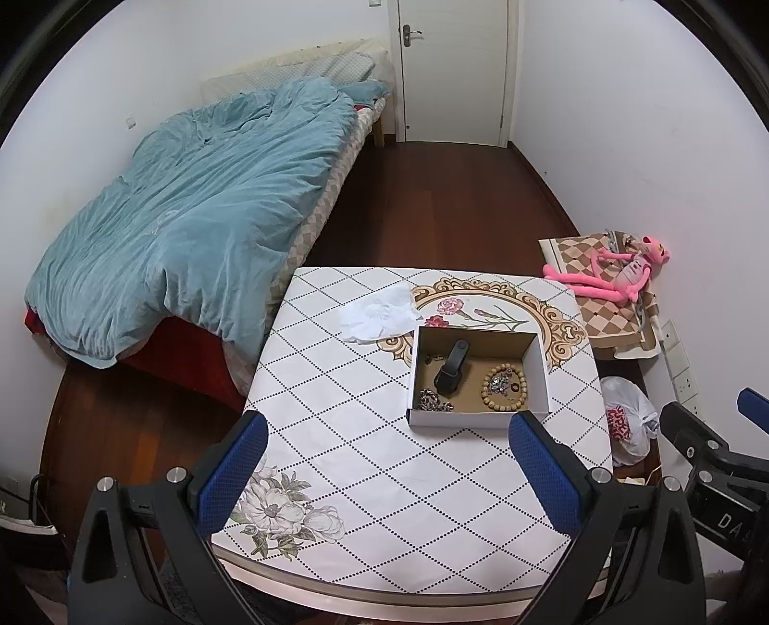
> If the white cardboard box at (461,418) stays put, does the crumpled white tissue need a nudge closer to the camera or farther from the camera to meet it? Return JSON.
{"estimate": "closer"}
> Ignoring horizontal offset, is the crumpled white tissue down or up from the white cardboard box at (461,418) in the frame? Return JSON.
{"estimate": "up"}
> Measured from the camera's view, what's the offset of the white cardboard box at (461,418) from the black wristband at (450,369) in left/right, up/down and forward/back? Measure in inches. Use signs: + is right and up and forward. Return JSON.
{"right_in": 0.3, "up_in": -2.1, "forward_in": -1.6}
